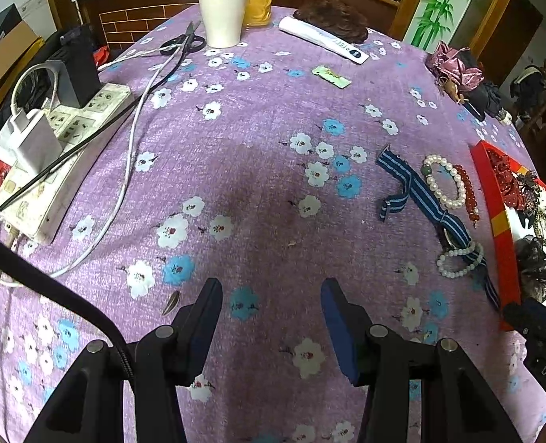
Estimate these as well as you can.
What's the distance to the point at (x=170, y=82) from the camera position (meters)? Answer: 0.25 m
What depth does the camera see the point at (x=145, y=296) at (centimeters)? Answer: 15 cm
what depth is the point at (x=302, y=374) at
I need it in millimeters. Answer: 144 mm
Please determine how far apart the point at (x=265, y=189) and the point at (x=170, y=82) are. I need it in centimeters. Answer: 20 cm
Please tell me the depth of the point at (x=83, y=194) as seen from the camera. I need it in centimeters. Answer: 18 cm
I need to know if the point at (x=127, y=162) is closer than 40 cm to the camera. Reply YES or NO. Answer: YES
